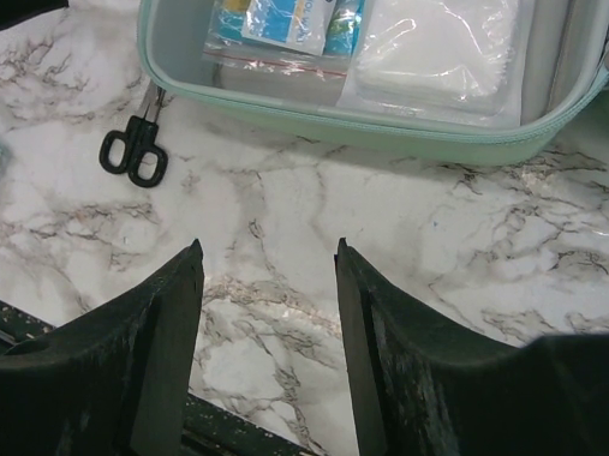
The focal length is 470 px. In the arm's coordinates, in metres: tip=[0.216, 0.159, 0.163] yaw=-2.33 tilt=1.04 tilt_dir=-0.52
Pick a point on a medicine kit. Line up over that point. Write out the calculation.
Medicine kit: at (598, 35)
Where the gripper would land: (370, 253)
Error right in the picture ≈ 0.109 m
Error up in the picture ≈ 0.083 m
Picture right, in the arm's axes = (cos(yaw), sin(yaw)) = (cos(-2.33), sin(-2.33)) = (-0.688, -0.725)
Picture up, in the arm's axes = (-sin(yaw), cos(yaw)) = (0.725, -0.688)
Move = error right × picture right + error up × picture up = 0.109 × (-0.688, -0.725) + 0.083 × (0.725, -0.688) = (-0.015, -0.136) m
Goal = tip + move = (0.216, 0.159) + (-0.015, -0.136) = (0.201, 0.023) m
Length of the move = √((-0.015)² + (-0.136)²) = 0.137 m
Lined up already (within 0.02 m)? 0.137 ≥ 0.02, so no
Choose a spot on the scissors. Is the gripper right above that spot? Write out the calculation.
Scissors: at (138, 137)
Where the gripper would land: (370, 253)
Error right in the picture ≈ -0.170 m
Error up in the picture ≈ 0.088 m
Picture right, in the arm's axes = (cos(yaw), sin(yaw)) = (cos(-2.33), sin(-2.33)) = (-0.688, -0.725)
Picture up, in the arm's axes = (-sin(yaw), cos(yaw)) = (0.725, -0.688)
Move = error right × picture right + error up × picture up = -0.170 × (-0.688, -0.725) + 0.088 × (0.725, -0.688) = (0.181, 0.063) m
Goal = tip + move = (0.216, 0.159) + (0.181, 0.063) = (0.397, 0.222) m
Length of the move = √(0.181² + 0.063²) = 0.192 m
Lined up (within 0.02 m)? 0.192 ≥ 0.02, so no
